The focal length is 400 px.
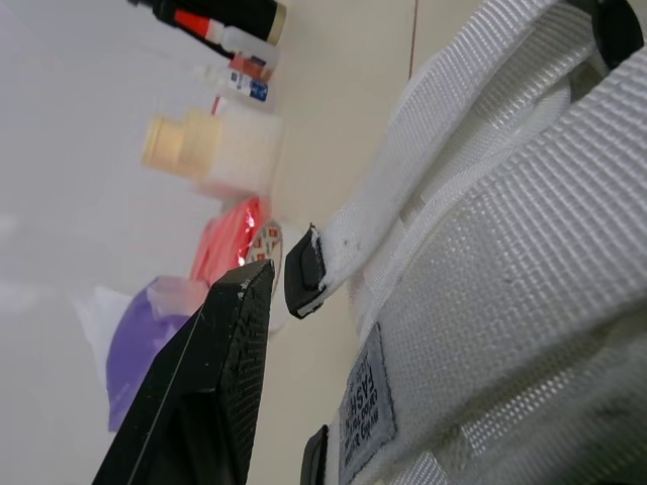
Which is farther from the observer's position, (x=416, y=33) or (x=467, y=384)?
(x=416, y=33)

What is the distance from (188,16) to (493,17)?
1.448 ft

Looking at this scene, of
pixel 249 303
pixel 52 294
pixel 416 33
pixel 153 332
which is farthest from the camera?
pixel 52 294

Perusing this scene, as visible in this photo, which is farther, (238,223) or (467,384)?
(238,223)

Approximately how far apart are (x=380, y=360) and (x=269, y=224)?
0.264m

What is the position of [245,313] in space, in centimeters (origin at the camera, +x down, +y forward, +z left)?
(1.3, 7.6, 1.5)

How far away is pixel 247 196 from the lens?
374 millimetres

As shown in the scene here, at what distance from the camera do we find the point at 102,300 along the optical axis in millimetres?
338

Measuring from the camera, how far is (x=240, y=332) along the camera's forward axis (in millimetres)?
71

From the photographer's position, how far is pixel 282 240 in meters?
0.298

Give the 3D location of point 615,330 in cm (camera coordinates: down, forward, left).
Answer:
(1.2, 5.2, -3.9)

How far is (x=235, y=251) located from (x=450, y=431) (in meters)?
0.292

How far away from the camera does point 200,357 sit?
64 millimetres

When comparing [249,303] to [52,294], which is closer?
[249,303]

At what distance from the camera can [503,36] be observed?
67 millimetres

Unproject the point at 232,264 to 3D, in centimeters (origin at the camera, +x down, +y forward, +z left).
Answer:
(1.8, 33.4, 7.8)

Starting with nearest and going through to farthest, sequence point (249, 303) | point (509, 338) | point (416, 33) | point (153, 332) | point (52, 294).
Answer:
point (509, 338), point (249, 303), point (416, 33), point (153, 332), point (52, 294)

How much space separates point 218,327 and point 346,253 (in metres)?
0.042

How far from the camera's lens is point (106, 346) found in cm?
33.4

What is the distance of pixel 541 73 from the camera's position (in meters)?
0.069

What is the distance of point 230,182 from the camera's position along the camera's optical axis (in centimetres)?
34.8

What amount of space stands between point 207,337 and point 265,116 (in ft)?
1.018
